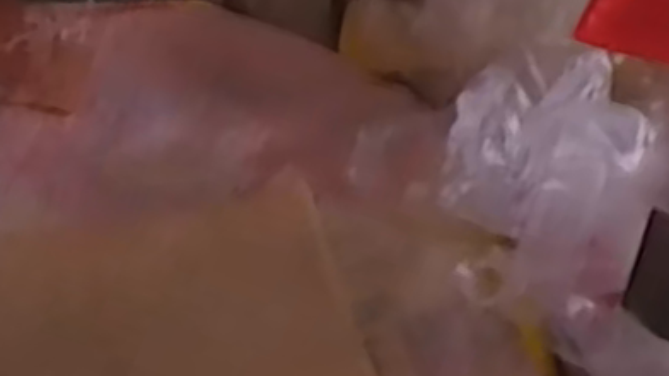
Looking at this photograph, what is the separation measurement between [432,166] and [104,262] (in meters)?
0.280

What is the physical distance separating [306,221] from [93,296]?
18.0 cm

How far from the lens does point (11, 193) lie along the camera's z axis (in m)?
0.786

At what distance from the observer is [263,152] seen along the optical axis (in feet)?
2.861

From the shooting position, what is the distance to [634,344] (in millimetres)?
651

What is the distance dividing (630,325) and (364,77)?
1.305 ft

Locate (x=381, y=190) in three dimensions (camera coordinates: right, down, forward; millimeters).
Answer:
(37, 2, 816)

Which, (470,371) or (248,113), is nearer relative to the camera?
(470,371)

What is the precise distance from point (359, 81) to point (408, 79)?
4.6cm

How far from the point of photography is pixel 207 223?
2.588ft

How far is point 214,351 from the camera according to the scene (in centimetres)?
70.3

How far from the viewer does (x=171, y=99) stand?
0.931m

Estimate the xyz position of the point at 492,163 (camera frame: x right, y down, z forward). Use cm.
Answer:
(11.2, -1.7, 73.4)

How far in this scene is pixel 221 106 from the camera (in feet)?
3.066

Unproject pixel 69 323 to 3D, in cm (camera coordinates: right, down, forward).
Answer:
(-20.0, 10.3, 71.7)

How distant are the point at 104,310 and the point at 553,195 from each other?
337mm

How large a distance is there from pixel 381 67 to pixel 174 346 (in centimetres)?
38.4

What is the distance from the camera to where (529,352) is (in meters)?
0.666

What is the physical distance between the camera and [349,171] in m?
0.842
